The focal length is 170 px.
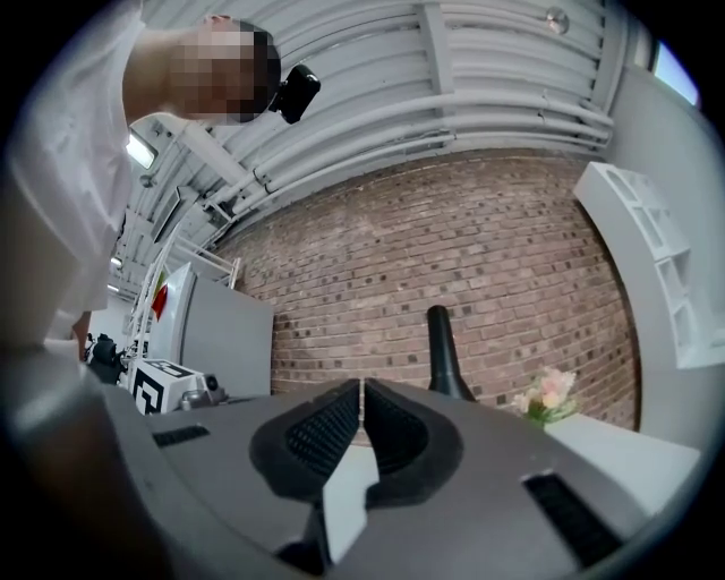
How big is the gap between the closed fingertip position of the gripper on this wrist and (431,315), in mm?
270

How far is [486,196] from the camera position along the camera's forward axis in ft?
2.800

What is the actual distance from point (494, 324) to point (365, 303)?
2.046ft

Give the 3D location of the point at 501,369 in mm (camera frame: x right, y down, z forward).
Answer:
(583, 337, 575)

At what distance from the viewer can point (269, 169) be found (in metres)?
1.072

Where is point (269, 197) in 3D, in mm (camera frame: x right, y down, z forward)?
(-844, -827, 1296)

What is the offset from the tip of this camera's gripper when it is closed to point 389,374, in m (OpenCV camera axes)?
(0.120, 0.327, 0.620)

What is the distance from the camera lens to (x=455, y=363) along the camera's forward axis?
0.237m

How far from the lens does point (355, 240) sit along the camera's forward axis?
3.404 feet

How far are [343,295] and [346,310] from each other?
92mm

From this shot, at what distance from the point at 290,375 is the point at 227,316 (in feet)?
1.550

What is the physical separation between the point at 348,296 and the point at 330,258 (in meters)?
0.294

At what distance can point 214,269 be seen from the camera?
1.163 meters

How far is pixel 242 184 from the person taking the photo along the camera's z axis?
1.126 metres

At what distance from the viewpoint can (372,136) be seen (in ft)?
3.161

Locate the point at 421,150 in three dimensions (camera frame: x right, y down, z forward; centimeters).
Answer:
(48.8, -119.0, 116.7)

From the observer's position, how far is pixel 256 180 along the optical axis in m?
1.141

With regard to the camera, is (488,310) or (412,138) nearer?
(488,310)

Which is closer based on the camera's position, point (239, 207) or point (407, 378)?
point (407, 378)

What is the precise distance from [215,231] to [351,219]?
175.2 cm

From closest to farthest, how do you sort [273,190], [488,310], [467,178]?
[488,310] → [467,178] → [273,190]

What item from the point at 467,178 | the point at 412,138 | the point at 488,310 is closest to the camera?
the point at 488,310

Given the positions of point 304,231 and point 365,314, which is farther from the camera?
point 304,231

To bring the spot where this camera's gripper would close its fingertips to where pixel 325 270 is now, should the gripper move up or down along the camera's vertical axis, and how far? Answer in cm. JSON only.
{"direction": "up", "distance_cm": 18.0}

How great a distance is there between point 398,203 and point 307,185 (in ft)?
3.032

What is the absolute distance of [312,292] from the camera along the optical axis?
1.014 meters

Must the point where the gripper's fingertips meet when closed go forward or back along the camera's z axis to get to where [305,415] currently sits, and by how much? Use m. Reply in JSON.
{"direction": "back", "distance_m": 0.050}
